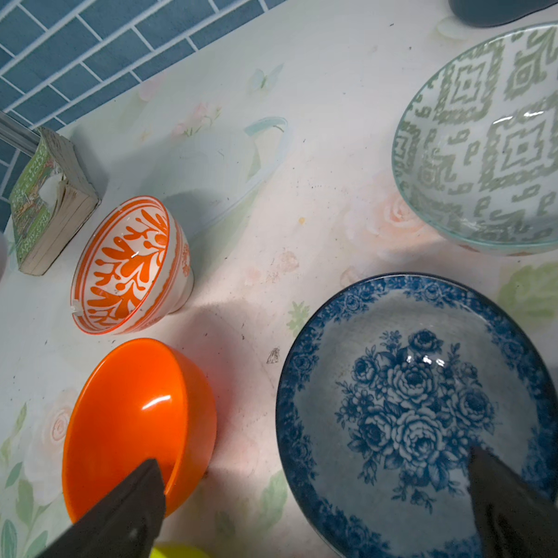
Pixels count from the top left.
What forward advance puts the fingertips level with the patterned orange-white bowl at [132, 283] (centimetres)?
Answer:
19.6
teleop check: sideways distance from claw to the patterned orange-white bowl at [132, 283] (centimetres)? Use signs: + is right.
Answer:
-16.5
Determine whether the gripper is lined up with the shallow blue floral bowl at [414, 376] to a tolerance of 5 cm.
Answer:
no
